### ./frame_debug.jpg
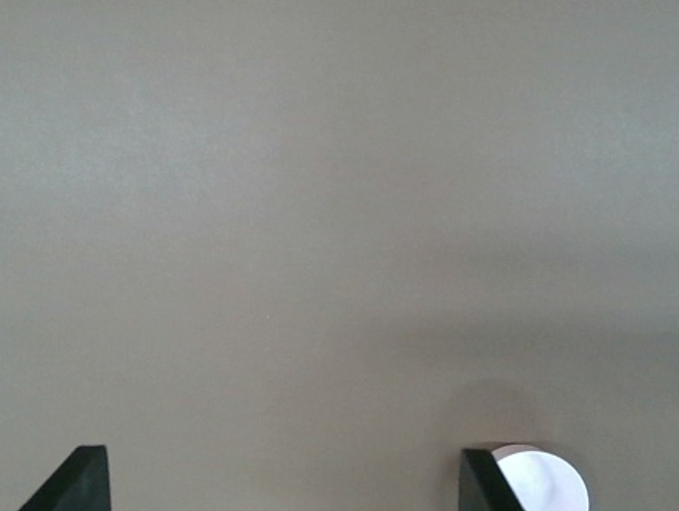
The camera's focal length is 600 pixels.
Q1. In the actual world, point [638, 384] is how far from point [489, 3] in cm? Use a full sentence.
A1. A straight line from point [638, 384] to point [489, 3] would be 42 cm long.

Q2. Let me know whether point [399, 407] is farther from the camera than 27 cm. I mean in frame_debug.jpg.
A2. yes

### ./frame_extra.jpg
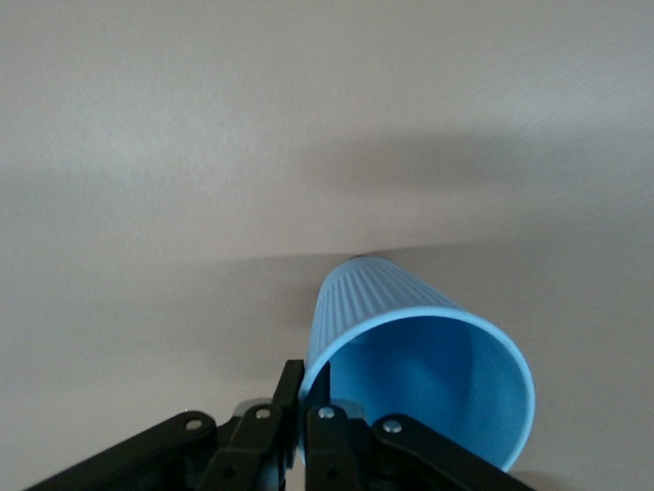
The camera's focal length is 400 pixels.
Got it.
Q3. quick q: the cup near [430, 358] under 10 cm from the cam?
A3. no

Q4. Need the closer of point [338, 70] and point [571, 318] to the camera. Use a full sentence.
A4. Of point [338, 70] and point [571, 318], nearest the camera position is point [338, 70].

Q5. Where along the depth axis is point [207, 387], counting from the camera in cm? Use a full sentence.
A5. Seen from the camera, point [207, 387] lies at a depth of 27 cm.

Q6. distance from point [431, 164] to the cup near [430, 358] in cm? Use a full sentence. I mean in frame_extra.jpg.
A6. As the crow flies, point [431, 164] to the cup near [430, 358] is 11 cm.

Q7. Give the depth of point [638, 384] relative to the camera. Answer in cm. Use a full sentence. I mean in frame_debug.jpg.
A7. From where the picture was taken, point [638, 384] is about 63 cm away.

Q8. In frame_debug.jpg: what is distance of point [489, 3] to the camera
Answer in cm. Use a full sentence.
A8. The distance from the camera to point [489, 3] comes out to 59 cm.

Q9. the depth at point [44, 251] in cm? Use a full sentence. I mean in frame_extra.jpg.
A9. Measured from the camera, point [44, 251] is 24 cm away.

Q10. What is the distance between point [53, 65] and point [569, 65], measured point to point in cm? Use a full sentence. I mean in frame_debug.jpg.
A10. As the crow flies, point [53, 65] to point [569, 65] is 52 cm.

